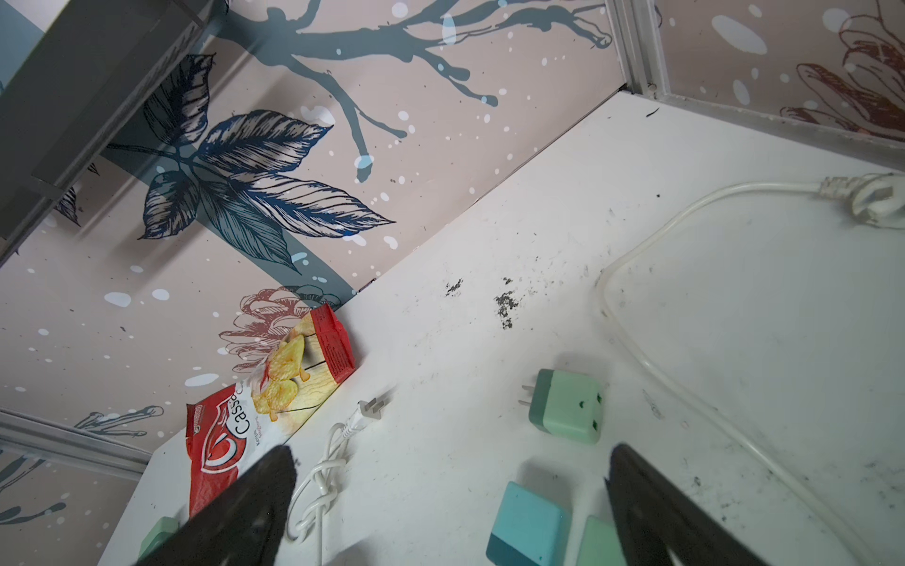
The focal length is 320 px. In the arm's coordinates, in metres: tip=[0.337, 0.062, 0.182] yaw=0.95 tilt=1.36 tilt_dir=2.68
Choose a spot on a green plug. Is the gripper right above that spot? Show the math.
Green plug: pixel (600, 541)
Spot straight below the gripper: (599, 548)
Gap right in the image ≈ 0.001 m
Gap up in the image ≈ 0.002 m
Image right, in the arm's axes = (cos(yaw), sin(yaw)) = (cos(0.95), sin(0.95)) = (0.582, 0.813)
Image up, in the arm's axes = (-sin(yaw), cos(yaw)) = (-0.813, 0.582)
Move = gap right · image right + gap up · image up = 0.001 · (0.582, 0.813) + 0.002 · (-0.813, 0.582) = (-0.001, 0.002) m
Goal = tip + move = (0.337, 0.062) + (-0.001, 0.002) = (0.336, 0.064) m
Distance to move = √((-0.001)² + 0.002²) = 0.002 m
Lined up (within 0.02 m)? 0.002 < 0.02, so yes
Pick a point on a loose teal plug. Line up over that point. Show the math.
Loose teal plug: pixel (529, 524)
Spot straight below the gripper: (599, 548)
Gap right in the image ≈ -0.038 m
Gap up in the image ≈ 0.014 m
Image right, in the arm's axes = (cos(yaw), sin(yaw)) = (cos(0.95), sin(0.95)) = (0.582, 0.813)
Image up, in the arm's axes = (-sin(yaw), cos(yaw)) = (-0.813, 0.582)
Move = gap right · image right + gap up · image up = -0.038 · (0.582, 0.813) + 0.014 · (-0.813, 0.582) = (-0.033, -0.023) m
Goal = tip + move = (0.337, 0.062) + (-0.033, -0.023) = (0.304, 0.039) m
Distance to move = √((-0.033)² + (-0.023)²) = 0.040 m
Already lined up (within 0.02 m)? 0.040 ≥ 0.02, so no
